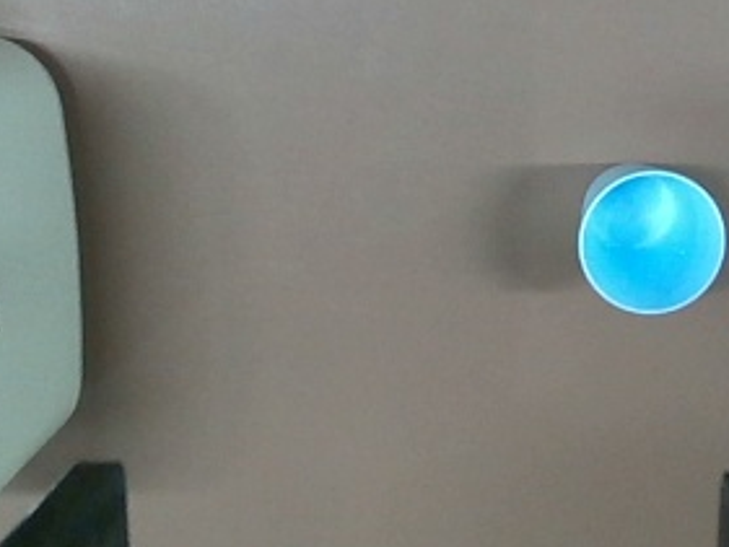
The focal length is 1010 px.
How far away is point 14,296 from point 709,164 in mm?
395

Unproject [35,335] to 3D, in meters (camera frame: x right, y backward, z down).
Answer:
(-0.177, -0.579, 0.032)

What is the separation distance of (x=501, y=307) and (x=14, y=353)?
0.275 metres

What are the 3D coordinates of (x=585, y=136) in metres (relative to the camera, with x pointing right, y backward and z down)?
(0.132, -0.587, -0.082)

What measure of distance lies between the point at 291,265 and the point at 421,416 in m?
0.126

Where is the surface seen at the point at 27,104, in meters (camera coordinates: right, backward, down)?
(-0.184, -0.569, -0.094)

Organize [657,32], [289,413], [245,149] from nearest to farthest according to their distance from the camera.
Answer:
[657,32], [245,149], [289,413]

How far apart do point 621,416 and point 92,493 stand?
526mm

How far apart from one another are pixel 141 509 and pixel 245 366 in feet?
0.396

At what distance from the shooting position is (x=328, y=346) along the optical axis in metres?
0.645

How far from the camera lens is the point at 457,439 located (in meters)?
0.652

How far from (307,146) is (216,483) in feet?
0.749

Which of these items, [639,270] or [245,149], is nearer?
[639,270]

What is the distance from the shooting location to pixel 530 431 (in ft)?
2.113

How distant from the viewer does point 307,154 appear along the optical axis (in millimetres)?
612

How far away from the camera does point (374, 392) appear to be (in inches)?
25.58

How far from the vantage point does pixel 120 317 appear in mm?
657

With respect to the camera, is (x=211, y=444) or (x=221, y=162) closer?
(x=221, y=162)

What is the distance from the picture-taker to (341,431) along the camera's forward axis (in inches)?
25.98

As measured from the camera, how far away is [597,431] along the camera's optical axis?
0.638 m

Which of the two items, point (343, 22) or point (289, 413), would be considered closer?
point (343, 22)

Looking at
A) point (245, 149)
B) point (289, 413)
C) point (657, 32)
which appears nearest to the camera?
point (657, 32)

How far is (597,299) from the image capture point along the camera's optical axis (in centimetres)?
61.4
